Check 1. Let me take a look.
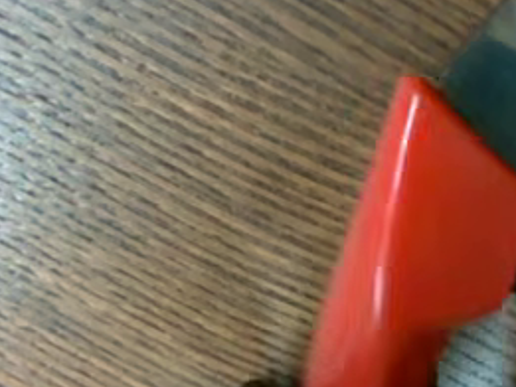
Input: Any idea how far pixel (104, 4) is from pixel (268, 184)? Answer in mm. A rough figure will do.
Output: 31 mm
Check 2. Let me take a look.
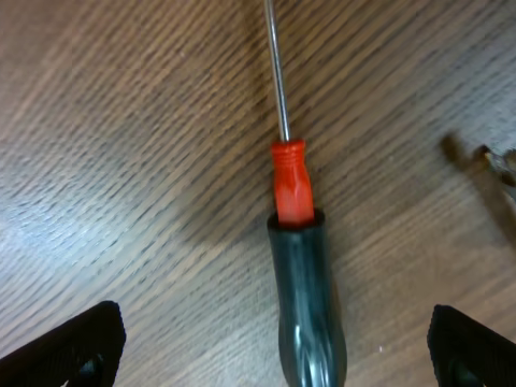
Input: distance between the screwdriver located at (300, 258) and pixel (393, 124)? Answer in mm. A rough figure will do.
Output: 50 mm
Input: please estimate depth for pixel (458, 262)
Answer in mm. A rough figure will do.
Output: 121 mm
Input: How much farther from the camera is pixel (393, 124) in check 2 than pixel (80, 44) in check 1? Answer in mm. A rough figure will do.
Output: 22 mm
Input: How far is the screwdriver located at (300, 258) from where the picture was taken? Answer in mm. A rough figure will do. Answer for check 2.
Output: 104 mm
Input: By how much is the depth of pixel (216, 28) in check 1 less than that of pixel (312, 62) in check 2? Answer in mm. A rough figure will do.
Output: 21 mm
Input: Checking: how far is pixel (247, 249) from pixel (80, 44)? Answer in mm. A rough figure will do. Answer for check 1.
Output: 35 mm
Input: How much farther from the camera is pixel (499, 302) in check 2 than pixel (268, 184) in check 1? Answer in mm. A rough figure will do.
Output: 40 mm
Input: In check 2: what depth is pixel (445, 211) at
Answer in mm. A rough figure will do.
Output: 115 mm
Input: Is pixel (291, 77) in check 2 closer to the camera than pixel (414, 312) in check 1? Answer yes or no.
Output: no
